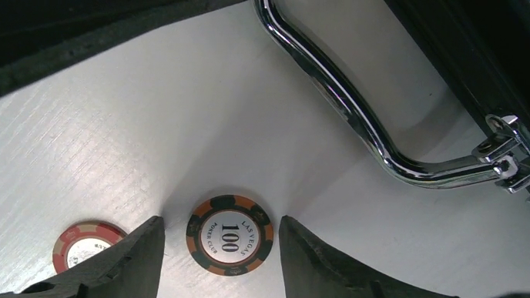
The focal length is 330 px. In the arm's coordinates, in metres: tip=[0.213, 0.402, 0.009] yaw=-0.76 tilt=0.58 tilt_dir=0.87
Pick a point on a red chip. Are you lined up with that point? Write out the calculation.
Red chip: at (87, 238)
Going straight down, the gripper lands at: (222, 220)
Offset right in the image ≈ -0.062 m
Offset up in the image ≈ -0.009 m
Image right, in the arm's axes = (cos(yaw), sin(yaw)) = (cos(-0.76), sin(-0.76)) = (0.725, -0.689)
Image up, in the arm's axes = (-sin(yaw), cos(yaw)) = (0.689, 0.725)
Move = offset right × image right + offset up × image up = -0.062 × (0.725, -0.689) + (-0.009) × (0.689, 0.725) = (-0.051, 0.036) m
Target = tip + move = (0.213, 0.402) + (-0.051, 0.036) = (0.162, 0.438) m
Distance to move = √((-0.051)² + 0.036²) = 0.062 m
Lined up (within 0.02 m)? 0.062 ≥ 0.02, so no
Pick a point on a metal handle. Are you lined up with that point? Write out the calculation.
Metal handle: at (459, 172)
Going straight down, the gripper lands at: (222, 220)
Offset right in the image ≈ 0.088 m
Offset up in the image ≈ 0.030 m
Image right, in the arm's axes = (cos(yaw), sin(yaw)) = (cos(-0.76), sin(-0.76)) = (0.725, -0.689)
Image up, in the arm's axes = (-sin(yaw), cos(yaw)) = (0.689, 0.725)
Move = offset right × image right + offset up × image up = 0.088 × (0.725, -0.689) + 0.030 × (0.689, 0.725) = (0.084, -0.039) m
Target = tip + move = (0.213, 0.402) + (0.084, -0.039) = (0.297, 0.363) m
Distance to move = √(0.084² + (-0.039)²) = 0.093 m
Lined up (within 0.02 m)? 0.093 ≥ 0.02, so no
